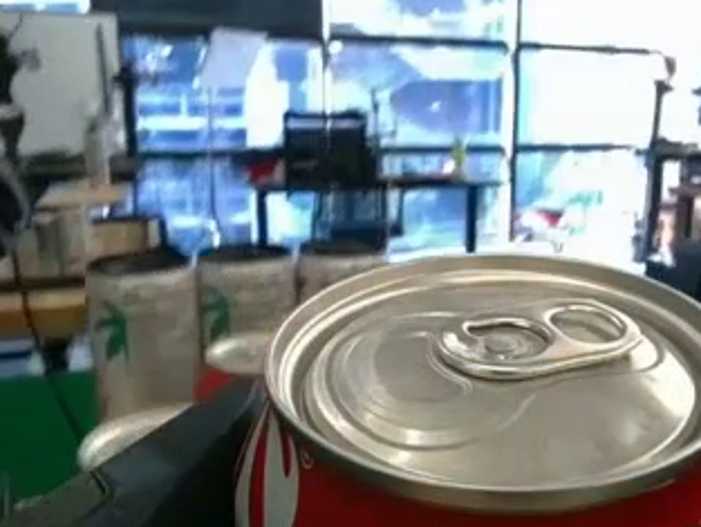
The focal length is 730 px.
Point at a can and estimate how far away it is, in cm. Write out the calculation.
Location: (142, 299)
Endpoints: (92, 338), (197, 326)
Span in pixels = sqrt((197 - 92)**2 + (338 - 326)**2) = 106 px
True span ~ 5.2 cm
Depth = focal length * true span / span in pixels = 730 * 5.2 / 106 = 35.8 cm
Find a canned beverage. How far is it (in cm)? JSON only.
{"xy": [505, 514], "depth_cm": 7.0}
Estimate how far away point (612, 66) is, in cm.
492.1
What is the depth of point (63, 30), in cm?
309.9
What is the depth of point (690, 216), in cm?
368.3
